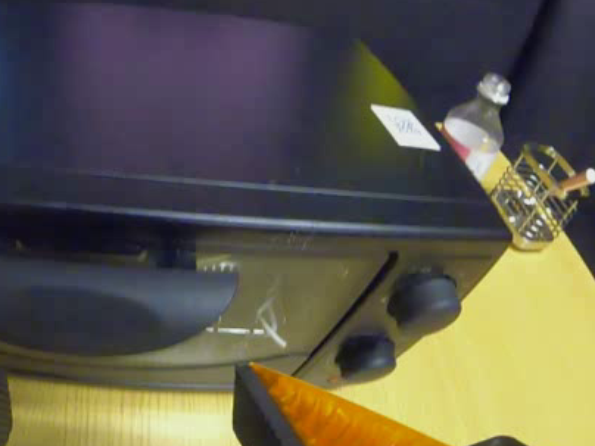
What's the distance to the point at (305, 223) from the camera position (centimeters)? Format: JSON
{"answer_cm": 17.3}
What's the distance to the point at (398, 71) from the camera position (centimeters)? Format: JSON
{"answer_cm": 85.6}
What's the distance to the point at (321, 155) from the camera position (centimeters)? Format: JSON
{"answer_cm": 20.9}
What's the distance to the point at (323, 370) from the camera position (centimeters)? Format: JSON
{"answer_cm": 27.8}
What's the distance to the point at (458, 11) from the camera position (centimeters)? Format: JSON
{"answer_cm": 79.3}
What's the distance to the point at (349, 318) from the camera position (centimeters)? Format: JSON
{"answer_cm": 22.8}
